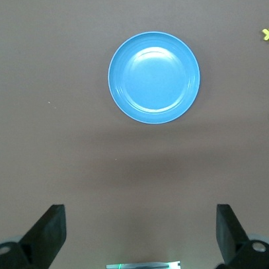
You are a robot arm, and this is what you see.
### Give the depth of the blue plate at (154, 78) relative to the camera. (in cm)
Depth: 56.7 cm.

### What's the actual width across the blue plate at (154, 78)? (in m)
It measures about 0.197 m.

